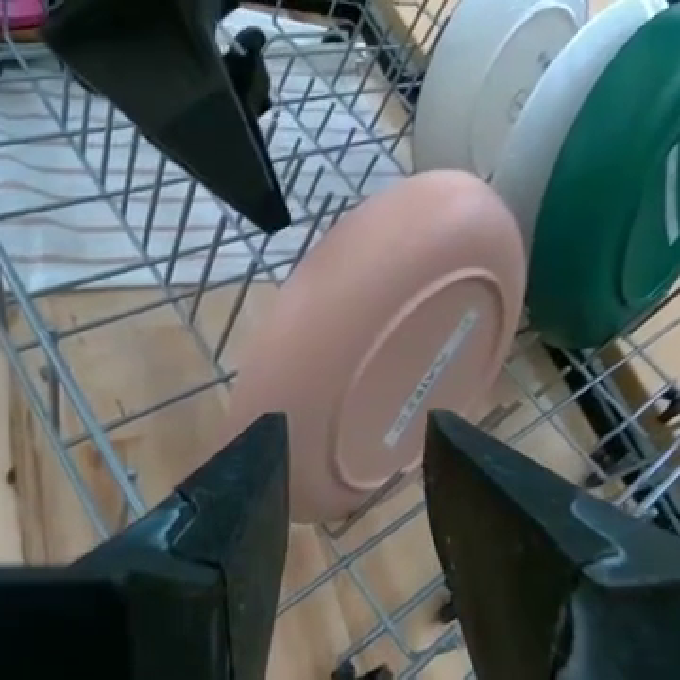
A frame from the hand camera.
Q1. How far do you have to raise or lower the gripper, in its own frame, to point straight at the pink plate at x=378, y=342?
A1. 1.1 in down

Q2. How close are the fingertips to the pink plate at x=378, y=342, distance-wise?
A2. 4.9 in

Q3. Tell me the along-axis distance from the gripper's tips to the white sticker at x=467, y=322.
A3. 6.3 in

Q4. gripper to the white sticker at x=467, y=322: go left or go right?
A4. right

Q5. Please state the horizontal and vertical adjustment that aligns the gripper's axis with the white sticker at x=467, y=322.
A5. 2.4 in right / 1.4 in down

